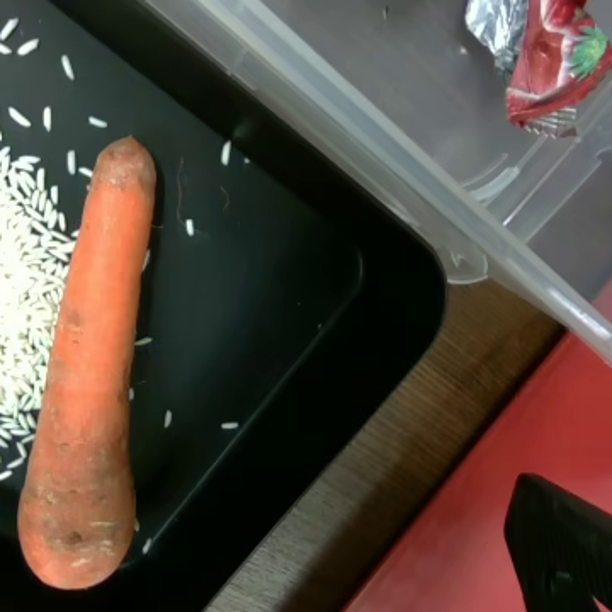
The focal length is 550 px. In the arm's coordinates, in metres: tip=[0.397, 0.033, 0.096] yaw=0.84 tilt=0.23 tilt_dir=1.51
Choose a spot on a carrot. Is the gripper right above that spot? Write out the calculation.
Carrot: at (75, 519)
Spot straight below the gripper: (189, 312)
Error right in the picture: about -0.039 m
Error up in the picture: about -0.055 m
Picture right, in the arm's axes = (cos(yaw), sin(yaw)) = (cos(0.84), sin(0.84)) = (0.667, 0.745)
Picture up, in the arm's axes = (-sin(yaw), cos(yaw)) = (-0.745, 0.667)
Move = error right * picture right + error up * picture up = -0.039 * (0.667, 0.745) + (-0.055) * (-0.745, 0.667) = (0.015, -0.066) m
New position = tip + move = (0.397, 0.033) + (0.015, -0.066) = (0.412, -0.033) m
Length of the move = sqrt(0.015^2 + (-0.066)^2) = 0.068 m
Lined up (within 0.02 m)? 0.068 >= 0.02, so no
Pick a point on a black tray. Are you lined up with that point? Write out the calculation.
Black tray: at (294, 300)
Spot straight below the gripper: (189, 312)
Error right in the picture: about 0.038 m
Error up in the picture: about 0.003 m
Picture right, in the arm's axes = (cos(yaw), sin(yaw)) = (cos(0.84), sin(0.84)) = (0.667, 0.745)
Picture up, in the arm's axes = (-sin(yaw), cos(yaw)) = (-0.745, 0.667)
Move = error right * picture right + error up * picture up = 0.038 * (0.667, 0.745) + 0.003 * (-0.745, 0.667) = (0.023, 0.030) m
New position = tip + move = (0.397, 0.033) + (0.023, 0.030) = (0.420, 0.063) m
Length of the move = sqrt(0.023^2 + 0.030^2) = 0.038 m
Lined up (within 0.02 m)? 0.038 >= 0.02, so no
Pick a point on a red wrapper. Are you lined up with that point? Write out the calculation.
Red wrapper: at (570, 53)
Spot straight below the gripper: (189, 312)
Error right in the picture: about 0.108 m
Error up in the picture: about 0.083 m
Picture right, in the arm's axes = (cos(yaw), sin(yaw)) = (cos(0.84), sin(0.84)) = (0.667, 0.745)
Picture up, in the arm's axes = (-sin(yaw), cos(yaw)) = (-0.745, 0.667)
Move = error right * picture right + error up * picture up = 0.108 * (0.667, 0.745) + 0.083 * (-0.745, 0.667) = (0.010, 0.136) m
New position = tip + move = (0.397, 0.033) + (0.010, 0.136) = (0.407, 0.169) m
Length of the move = sqrt(0.010^2 + 0.136^2) = 0.136 m
Lined up (within 0.02 m)? 0.136 >= 0.02, so no
